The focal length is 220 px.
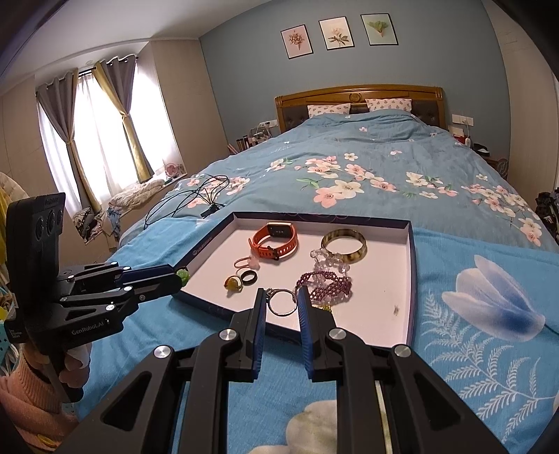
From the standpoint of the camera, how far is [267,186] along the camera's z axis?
640 millimetres

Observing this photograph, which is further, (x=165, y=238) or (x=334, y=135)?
(x=334, y=135)

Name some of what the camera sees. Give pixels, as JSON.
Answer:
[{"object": "silver ring", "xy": [282, 302]}]

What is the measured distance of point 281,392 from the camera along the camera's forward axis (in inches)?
5.88

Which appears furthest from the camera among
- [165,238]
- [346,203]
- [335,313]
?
[346,203]

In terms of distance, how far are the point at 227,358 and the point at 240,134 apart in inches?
118.42

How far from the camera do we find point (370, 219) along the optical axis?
10.96 inches

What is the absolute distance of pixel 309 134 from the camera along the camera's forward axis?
1.478m

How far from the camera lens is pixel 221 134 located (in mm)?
2658

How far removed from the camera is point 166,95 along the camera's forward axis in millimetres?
1798

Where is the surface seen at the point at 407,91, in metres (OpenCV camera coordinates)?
(1.171, -1.391, 1.353)

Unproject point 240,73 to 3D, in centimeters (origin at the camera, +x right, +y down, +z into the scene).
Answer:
(-49.9, -209.7, 202.5)

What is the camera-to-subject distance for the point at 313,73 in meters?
1.723

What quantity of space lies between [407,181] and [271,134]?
7.001ft

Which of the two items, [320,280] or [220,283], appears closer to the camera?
[320,280]

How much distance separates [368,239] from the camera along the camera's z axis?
0.931 feet

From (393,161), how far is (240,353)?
3.200 feet

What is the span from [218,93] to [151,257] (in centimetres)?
290.2
